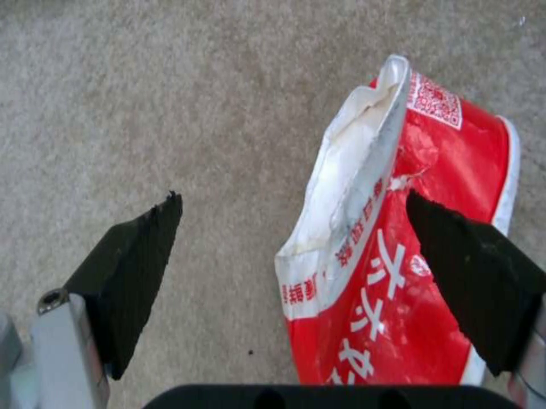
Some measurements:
Operator: What is the depth value of the carpet @ x=170, y=102?
[A] 0.840 m
[B] 0.430 m
[C] 1.642 m
[D] 0.220 m
Robot: [D] 0.220 m
Operator: what depth is point x=303, y=322 at
[A] 0.123 m
[B] 0.081 m
Robot: [A] 0.123 m
Operator: is point x=226, y=38 nearer to camera compared to point x=452, y=108
[A] Yes
[B] No
Robot: [B] No
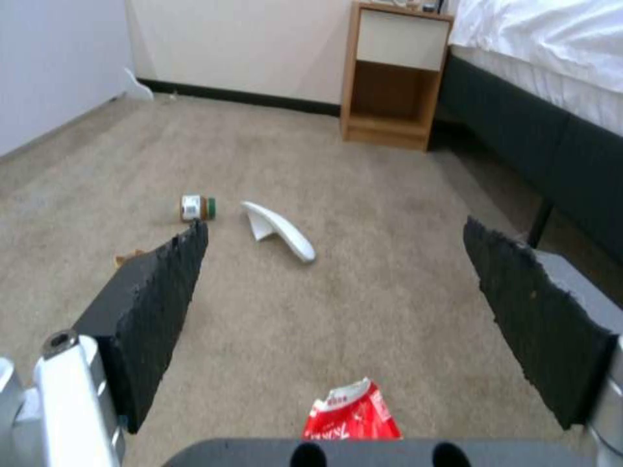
Operator: What is the depth value of the wrapper @ x=354, y=411?
[A] 0.496 m
[B] 0.298 m
Robot: [A] 0.496 m
Operator: what depth is point x=392, y=150 at
[A] 0.313 m
[B] 0.673 m
[C] 1.447 m
Robot: [C] 1.447 m
Operator: is point x=414, y=137 nearer to camera compared to point x=599, y=131
[A] Yes
[B] No
Robot: [B] No
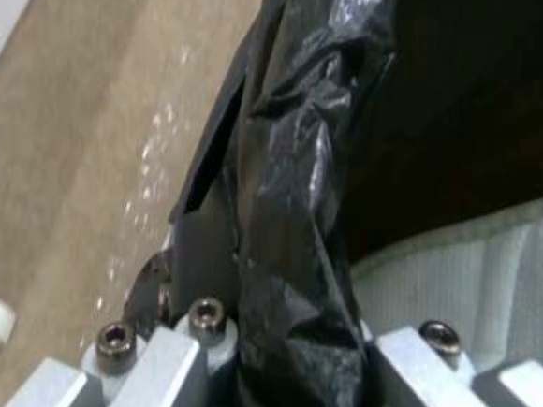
Operator: What is the depth value of point x=60, y=311?
[A] 0.263 m
[B] 0.460 m
Robot: [B] 0.460 m
Operator: what depth is point x=66, y=28 at
[A] 0.588 m
[B] 0.305 m
Robot: [A] 0.588 m
Operator: is point x=435, y=273 nearer to camera compared to point x=124, y=234
[A] No
[B] Yes
Robot: [B] Yes
